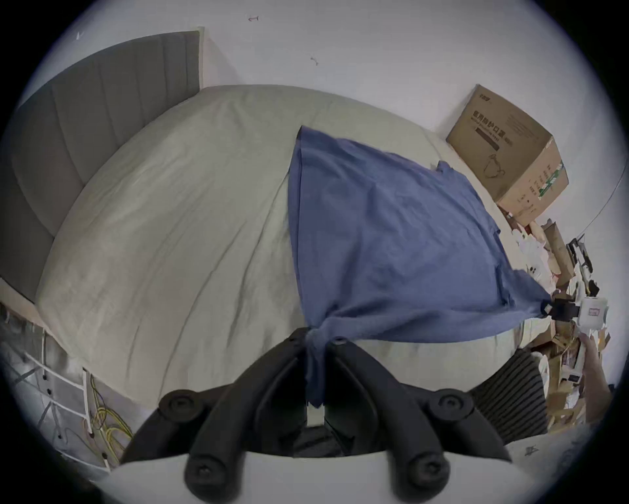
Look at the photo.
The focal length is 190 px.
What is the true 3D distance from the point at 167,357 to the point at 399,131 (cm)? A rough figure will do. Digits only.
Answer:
91
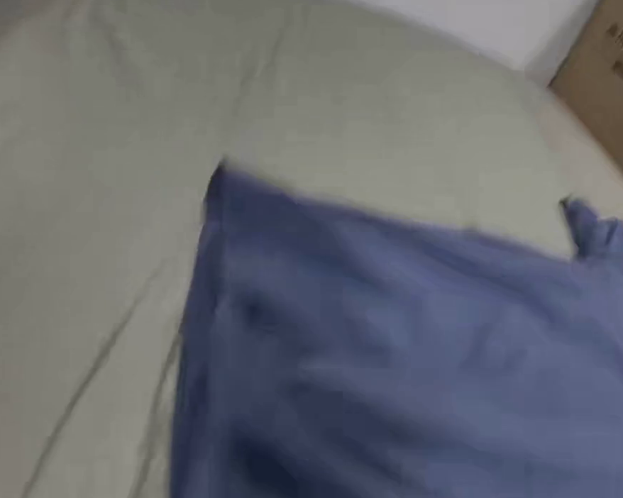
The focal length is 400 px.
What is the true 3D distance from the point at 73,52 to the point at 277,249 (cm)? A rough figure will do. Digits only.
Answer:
39
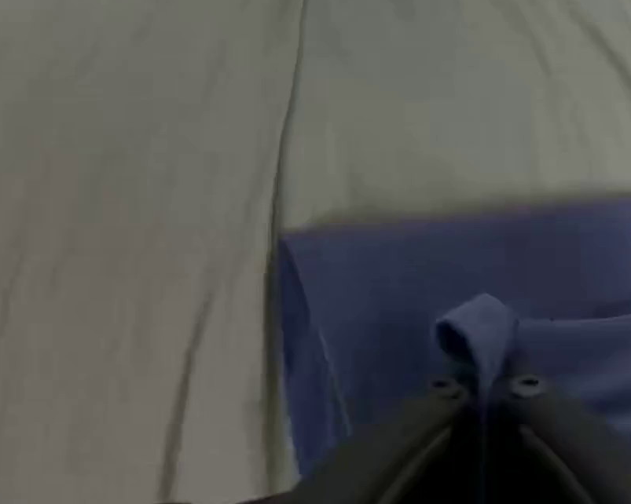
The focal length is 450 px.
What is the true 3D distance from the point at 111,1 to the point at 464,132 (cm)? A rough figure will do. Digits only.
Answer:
22
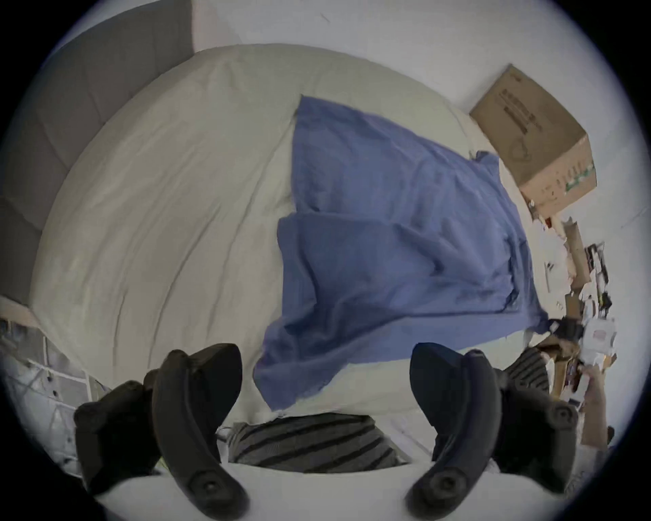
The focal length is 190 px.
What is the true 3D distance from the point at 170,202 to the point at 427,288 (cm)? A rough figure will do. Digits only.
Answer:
32
